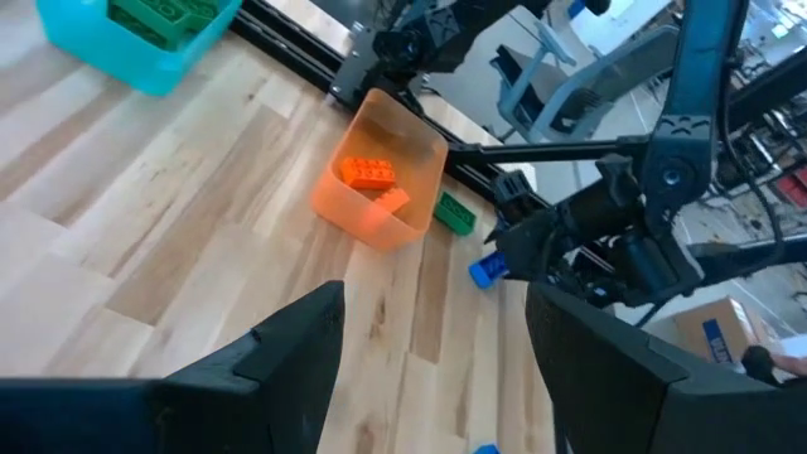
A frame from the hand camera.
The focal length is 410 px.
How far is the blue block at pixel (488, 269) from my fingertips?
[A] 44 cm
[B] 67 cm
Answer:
[A] 44 cm
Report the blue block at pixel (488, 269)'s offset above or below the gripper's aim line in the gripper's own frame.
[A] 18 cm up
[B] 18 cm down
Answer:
[B] 18 cm down
